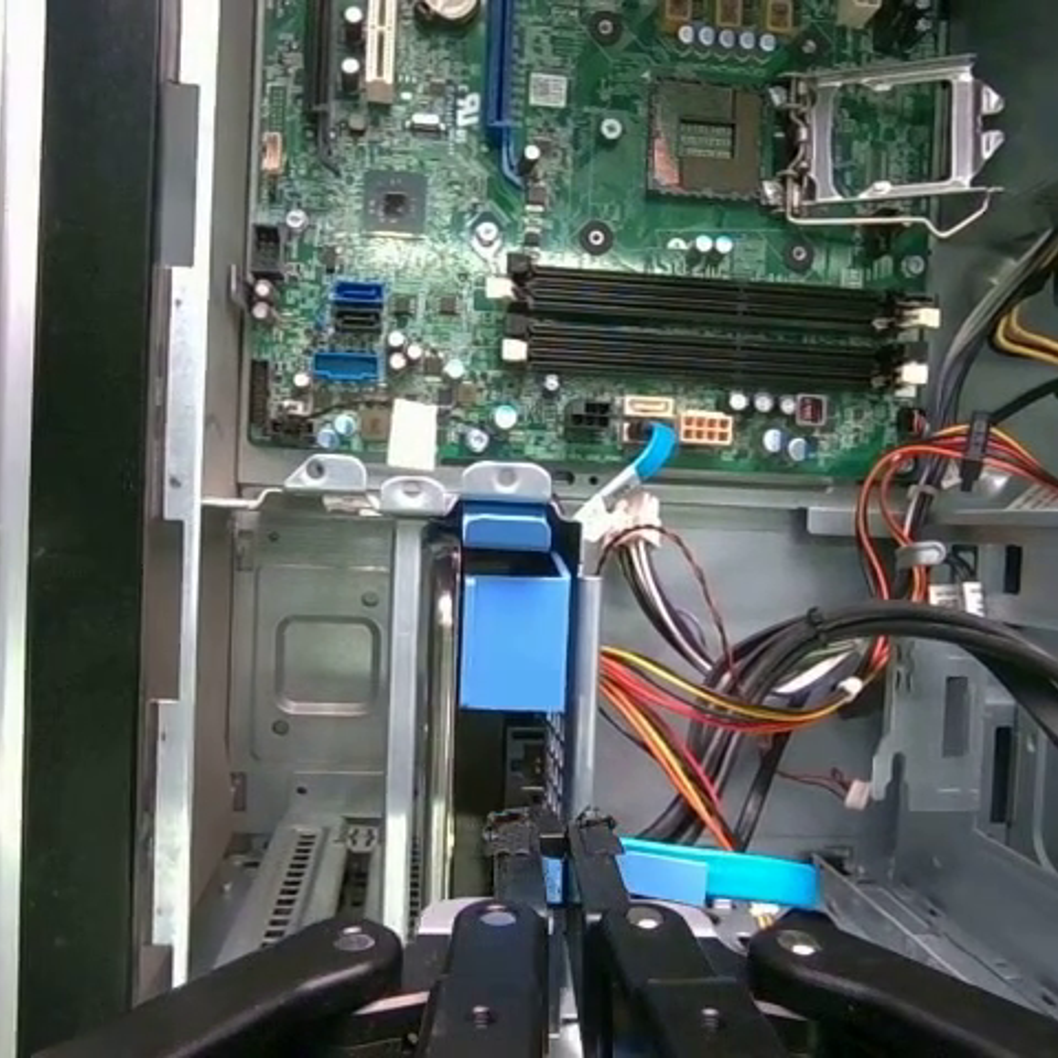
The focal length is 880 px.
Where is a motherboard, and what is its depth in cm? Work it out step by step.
Position in the image: (521, 232)
Endpoints: (251, 225), (925, 240)
Span in pixels = √((925 − 251)² + (240 − 225)²) = 674 px
Actual span ≈ 24.5 cm
Distance = focal length × actual span / span in pixels = 880 × 24.5 / 674 = 32.0 cm
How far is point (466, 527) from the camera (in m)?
0.166
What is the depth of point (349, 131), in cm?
30.5
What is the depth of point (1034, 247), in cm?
31.6
